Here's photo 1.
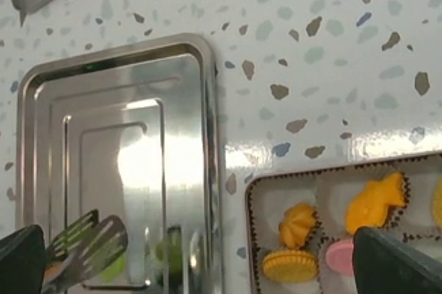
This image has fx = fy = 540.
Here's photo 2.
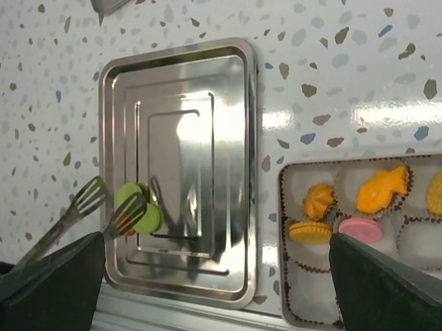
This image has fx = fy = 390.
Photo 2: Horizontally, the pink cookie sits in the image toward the right.
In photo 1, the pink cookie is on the right.
